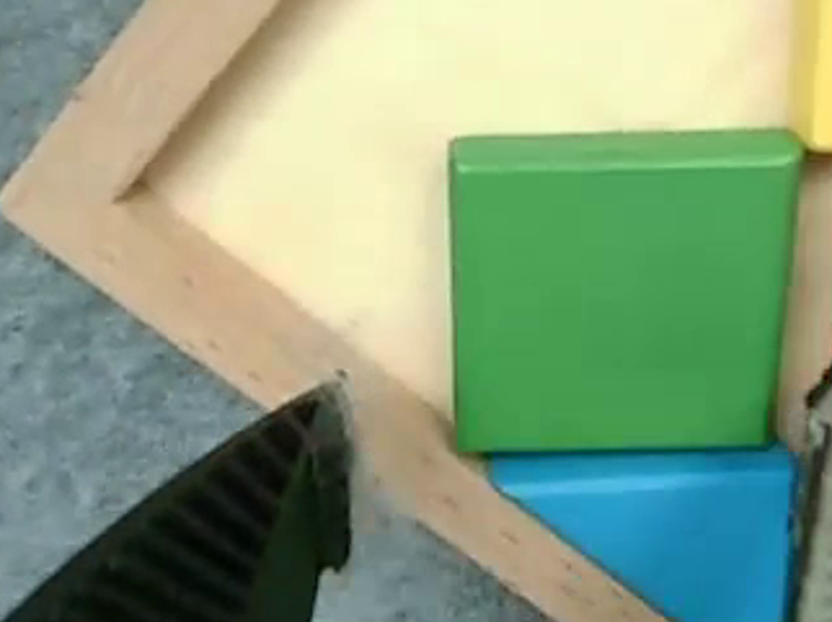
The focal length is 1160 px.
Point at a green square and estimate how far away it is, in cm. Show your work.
Pixel: (618, 259)
Edge pixels: (454, 294), (787, 287)
Apparent size = √((787 - 454)² + (294 - 287)²) = 333 px
True size ≈ 3.5 cm
Distance = focal length · true size / apparent size = 1160 · 3.5 / 333 = 12.2 cm
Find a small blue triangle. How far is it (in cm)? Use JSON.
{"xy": [688, 527], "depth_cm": 13.6}
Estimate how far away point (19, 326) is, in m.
0.14
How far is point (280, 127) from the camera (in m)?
0.13
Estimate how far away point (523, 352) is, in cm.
12.7
